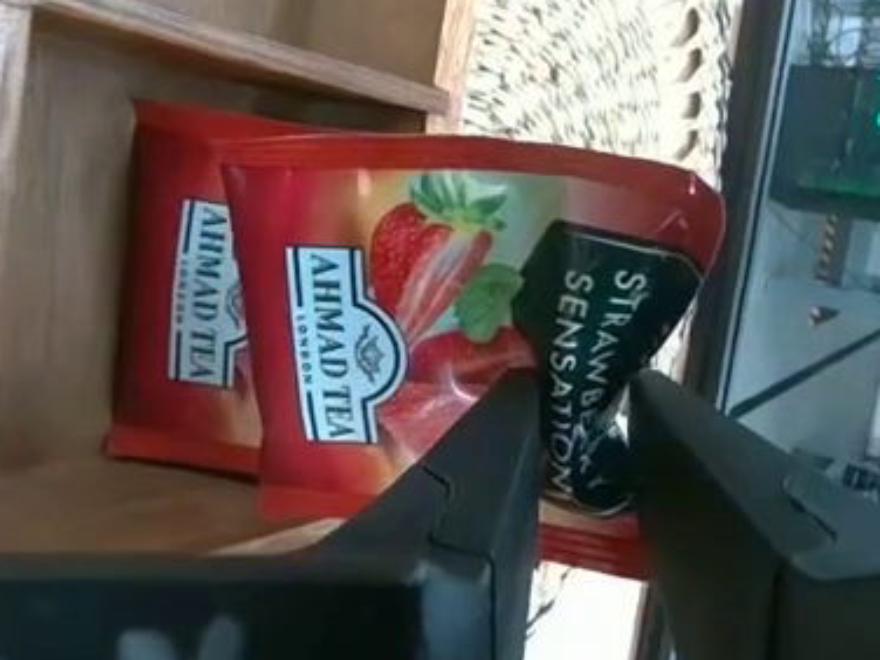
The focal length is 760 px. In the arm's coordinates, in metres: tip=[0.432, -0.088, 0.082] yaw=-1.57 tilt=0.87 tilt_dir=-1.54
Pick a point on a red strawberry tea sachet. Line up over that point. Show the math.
Red strawberry tea sachet: at (459, 284)
Where the gripper would land: (261, 268)
Gap right in the picture ≈ -0.012 m, ignoring height (the point only appears right of the landing spot because of the viewpoint)
Gap up in the picture ≈ 0.017 m, ignoring height (the point only appears below the landing spot because of the viewpoint)
Picture right, in the arm's axes = (cos(yaw), sin(yaw)) = (cos(-1.57), sin(-1.57)) = (0.001, -1.000)
Picture up, in the arm's axes = (-sin(yaw), cos(yaw)) = (1.000, 0.001)
Move = gap right × picture right + gap up × picture up = -0.012 × (0.001, -1.000) + 0.017 × (1.000, 0.001) = (0.017, 0.012) m
New position = tip + move = (0.432, -0.088) + (0.017, 0.012) = (0.449, -0.076) m
Distance to move = √(0.017² + 0.012²) = 0.021 m
Lined up before the move (within 0.02 m)? 0.021 ≥ 0.02, so no
